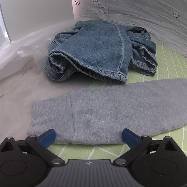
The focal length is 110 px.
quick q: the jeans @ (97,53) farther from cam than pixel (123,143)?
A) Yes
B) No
A
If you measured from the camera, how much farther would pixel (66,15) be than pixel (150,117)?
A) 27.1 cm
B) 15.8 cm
A
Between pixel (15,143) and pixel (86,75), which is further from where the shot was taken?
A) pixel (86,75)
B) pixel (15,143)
A
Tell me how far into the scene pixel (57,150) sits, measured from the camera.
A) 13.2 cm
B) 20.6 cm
A
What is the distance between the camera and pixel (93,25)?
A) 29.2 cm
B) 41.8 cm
A
